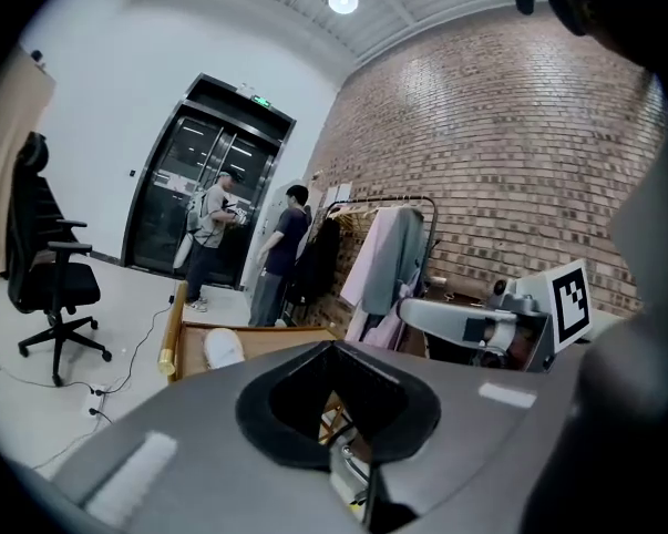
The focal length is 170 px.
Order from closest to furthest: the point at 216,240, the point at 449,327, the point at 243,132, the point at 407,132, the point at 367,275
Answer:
the point at 449,327
the point at 367,275
the point at 407,132
the point at 216,240
the point at 243,132

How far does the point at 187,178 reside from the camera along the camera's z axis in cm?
168.2

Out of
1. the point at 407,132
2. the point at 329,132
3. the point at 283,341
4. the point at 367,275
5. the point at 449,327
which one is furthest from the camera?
the point at 329,132

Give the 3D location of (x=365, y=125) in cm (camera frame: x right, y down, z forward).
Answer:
(40.1, -176.3, 170.1)

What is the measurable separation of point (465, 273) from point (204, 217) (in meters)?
2.12

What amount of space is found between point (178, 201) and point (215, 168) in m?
0.69

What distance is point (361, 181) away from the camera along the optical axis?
158.9 cm

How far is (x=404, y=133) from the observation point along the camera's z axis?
4.126 ft

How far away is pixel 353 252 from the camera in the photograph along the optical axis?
149.4cm

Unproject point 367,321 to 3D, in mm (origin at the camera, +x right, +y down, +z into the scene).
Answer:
(184, 302, 889)

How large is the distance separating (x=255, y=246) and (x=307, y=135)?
2.16 metres

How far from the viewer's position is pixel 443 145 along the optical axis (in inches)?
38.53

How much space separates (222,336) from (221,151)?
2.73m

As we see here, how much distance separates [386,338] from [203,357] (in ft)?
2.33

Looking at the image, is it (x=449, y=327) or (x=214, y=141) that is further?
(x=214, y=141)

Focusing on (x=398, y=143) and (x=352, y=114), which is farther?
(x=352, y=114)

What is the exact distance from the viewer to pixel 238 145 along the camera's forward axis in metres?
1.99

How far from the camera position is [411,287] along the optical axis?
795mm

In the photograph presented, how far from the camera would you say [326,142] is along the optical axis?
233.1 centimetres

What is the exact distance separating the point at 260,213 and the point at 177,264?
143.1 centimetres

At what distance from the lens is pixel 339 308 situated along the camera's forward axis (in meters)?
1.48

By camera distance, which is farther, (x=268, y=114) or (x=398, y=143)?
(x=268, y=114)

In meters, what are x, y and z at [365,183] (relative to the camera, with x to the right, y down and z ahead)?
(0.313, -0.834, 1.550)
